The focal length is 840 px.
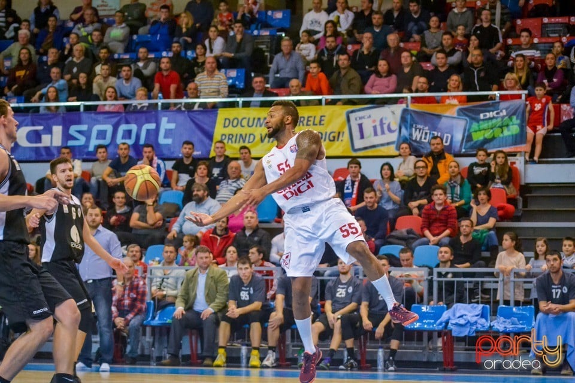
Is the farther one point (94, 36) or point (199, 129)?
point (94, 36)

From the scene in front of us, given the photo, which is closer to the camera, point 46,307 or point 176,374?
point 46,307

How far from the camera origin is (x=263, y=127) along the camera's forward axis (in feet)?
51.8

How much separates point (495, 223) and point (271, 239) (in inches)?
143

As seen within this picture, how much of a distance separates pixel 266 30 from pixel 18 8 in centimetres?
848

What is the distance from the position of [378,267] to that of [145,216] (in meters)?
7.92

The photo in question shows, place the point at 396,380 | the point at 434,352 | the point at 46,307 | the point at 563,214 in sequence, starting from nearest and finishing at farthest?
the point at 46,307, the point at 396,380, the point at 434,352, the point at 563,214

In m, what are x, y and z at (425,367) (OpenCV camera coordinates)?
(1.88, 2.40, 11.41)

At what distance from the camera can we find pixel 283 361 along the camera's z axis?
463 inches

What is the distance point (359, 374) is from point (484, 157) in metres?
5.25

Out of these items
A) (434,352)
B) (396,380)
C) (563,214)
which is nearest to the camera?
(396,380)

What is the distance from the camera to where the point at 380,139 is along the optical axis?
1524 cm

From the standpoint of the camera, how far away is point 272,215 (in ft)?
48.1

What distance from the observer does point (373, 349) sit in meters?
12.1

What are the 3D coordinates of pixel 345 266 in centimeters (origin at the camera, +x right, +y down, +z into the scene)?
(80, 104, 1159)

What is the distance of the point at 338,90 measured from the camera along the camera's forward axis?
53.7 feet

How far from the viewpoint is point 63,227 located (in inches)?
332

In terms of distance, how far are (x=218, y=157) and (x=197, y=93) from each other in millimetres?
2180

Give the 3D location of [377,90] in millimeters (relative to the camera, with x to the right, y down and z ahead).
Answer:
(1712, -1941, 15984)

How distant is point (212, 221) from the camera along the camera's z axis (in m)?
6.55

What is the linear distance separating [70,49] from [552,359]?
531 inches

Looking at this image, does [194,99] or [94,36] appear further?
[94,36]

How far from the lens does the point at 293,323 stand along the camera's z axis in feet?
38.4
